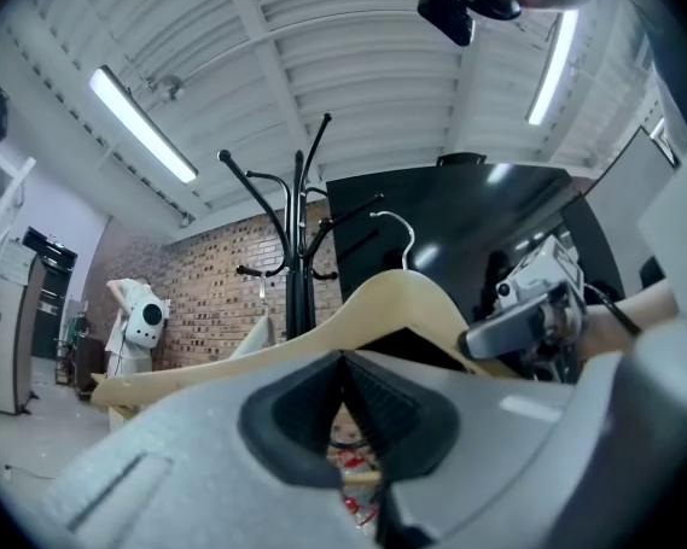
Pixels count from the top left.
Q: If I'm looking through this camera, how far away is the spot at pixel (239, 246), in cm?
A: Roughly 149.3cm.
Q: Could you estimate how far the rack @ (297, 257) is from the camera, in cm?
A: Roughly 32.7cm.
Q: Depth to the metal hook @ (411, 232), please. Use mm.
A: Roughly 438mm.
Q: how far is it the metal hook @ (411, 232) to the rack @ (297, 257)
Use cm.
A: Roughly 28.8cm.
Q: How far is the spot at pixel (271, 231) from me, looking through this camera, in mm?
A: Roughly 1506mm.
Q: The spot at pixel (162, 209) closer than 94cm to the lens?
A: No.
